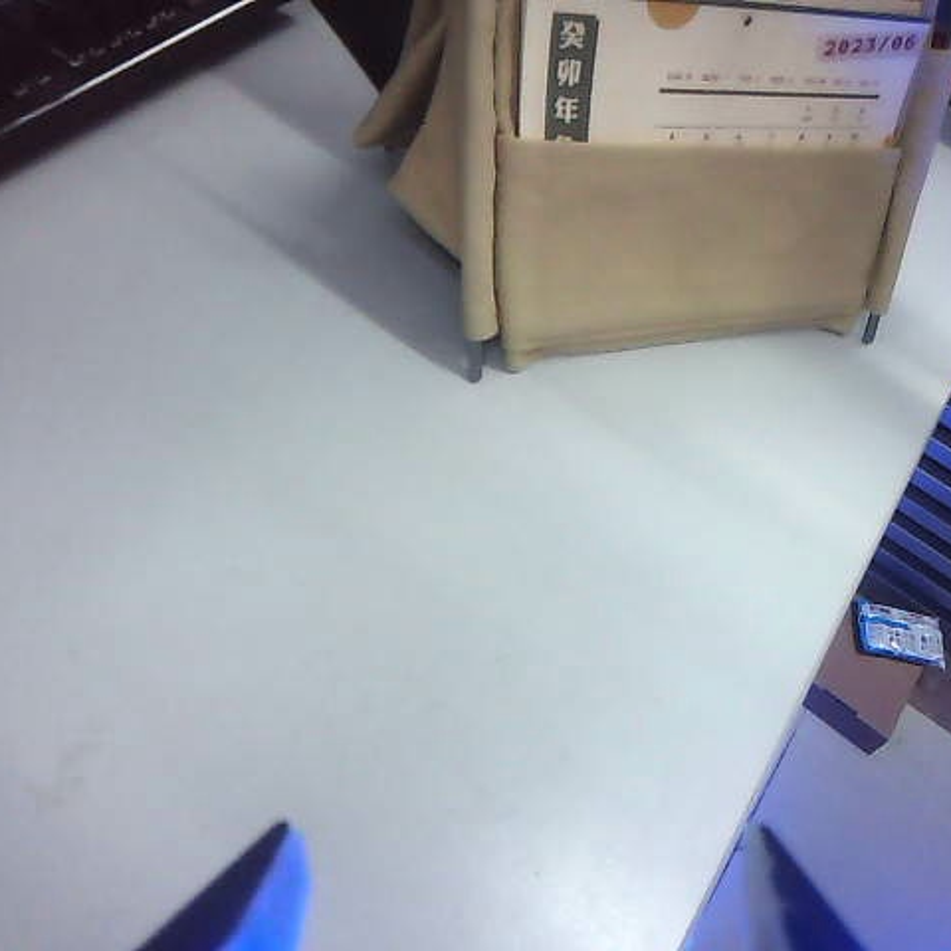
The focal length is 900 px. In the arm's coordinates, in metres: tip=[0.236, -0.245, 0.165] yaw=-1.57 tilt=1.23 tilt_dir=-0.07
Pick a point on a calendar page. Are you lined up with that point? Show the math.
Calendar page: at (615, 70)
Spot straight below the gripper: below the image
Error right in the image ~ 0.016 m
Error up in the image ~ 0.258 m
Image right, in the arm's axes = (cos(yaw), sin(yaw)) = (cos(-1.57), sin(-1.57)) = (0.001, -1.000)
Image up, in the arm's axes = (-sin(yaw), cos(yaw)) = (1.000, 0.001)
Move = error right * image right + error up * image up = 0.016 * (0.001, -1.000) + 0.258 * (1.000, 0.001) = (0.258, -0.016) m
Target = tip + move = (0.236, -0.245) + (0.258, -0.016) = (0.494, -0.261) m
Distance to move = sqrt(0.258**2 + (-0.016)**2) = 0.258 m
Lined up (within 0.02 m)? 0.258 >= 0.02, so no
